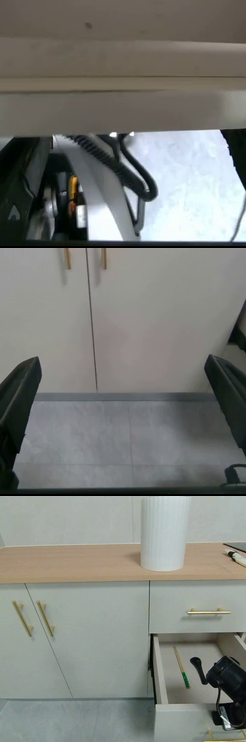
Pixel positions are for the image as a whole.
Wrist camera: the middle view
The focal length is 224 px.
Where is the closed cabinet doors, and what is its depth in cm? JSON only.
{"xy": [95, 316], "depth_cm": 61.3}
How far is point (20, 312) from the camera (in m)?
0.603
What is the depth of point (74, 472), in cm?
75.1
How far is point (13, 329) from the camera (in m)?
0.641
